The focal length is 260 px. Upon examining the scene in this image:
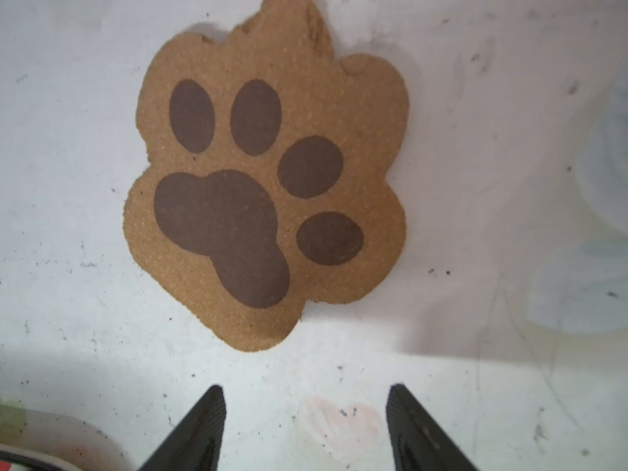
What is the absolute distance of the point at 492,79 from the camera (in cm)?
9.0

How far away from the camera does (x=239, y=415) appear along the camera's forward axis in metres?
0.129

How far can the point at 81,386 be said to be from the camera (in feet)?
0.477

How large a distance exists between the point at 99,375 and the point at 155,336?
4.9 centimetres

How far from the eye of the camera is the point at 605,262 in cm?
9.2

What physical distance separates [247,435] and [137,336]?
0.075m

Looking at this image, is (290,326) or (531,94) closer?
(531,94)

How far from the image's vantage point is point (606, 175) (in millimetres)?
89

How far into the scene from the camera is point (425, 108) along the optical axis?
9.4 cm

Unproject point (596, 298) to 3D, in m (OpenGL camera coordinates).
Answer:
(0.099, -0.021, -0.094)

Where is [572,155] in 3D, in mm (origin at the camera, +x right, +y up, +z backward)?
(83, 24, -90)

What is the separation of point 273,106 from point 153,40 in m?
0.059

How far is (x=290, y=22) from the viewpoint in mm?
93

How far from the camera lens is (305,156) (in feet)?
0.320

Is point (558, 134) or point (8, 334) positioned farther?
point (8, 334)

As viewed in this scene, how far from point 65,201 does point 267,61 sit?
118 mm

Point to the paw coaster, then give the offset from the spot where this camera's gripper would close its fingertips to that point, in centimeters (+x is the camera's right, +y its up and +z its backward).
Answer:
(263, 183), offset (-1.6, 7.4, -1.1)

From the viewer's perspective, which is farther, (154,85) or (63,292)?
(63,292)
